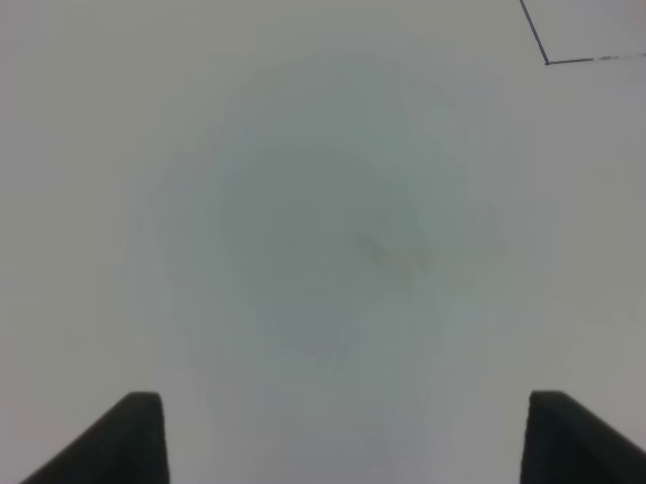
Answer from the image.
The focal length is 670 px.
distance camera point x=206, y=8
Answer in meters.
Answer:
Estimated at 0.542 meters.
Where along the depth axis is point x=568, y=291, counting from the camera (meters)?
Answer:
Close to 0.385 meters.
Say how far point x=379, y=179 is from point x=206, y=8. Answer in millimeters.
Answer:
Estimated: 223 millimeters.
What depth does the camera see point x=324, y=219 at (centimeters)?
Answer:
I'd say 42.0 centimeters.
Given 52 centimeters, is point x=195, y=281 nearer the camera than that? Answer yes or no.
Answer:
Yes.
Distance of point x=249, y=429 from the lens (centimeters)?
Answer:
Approximately 34.5 centimeters.
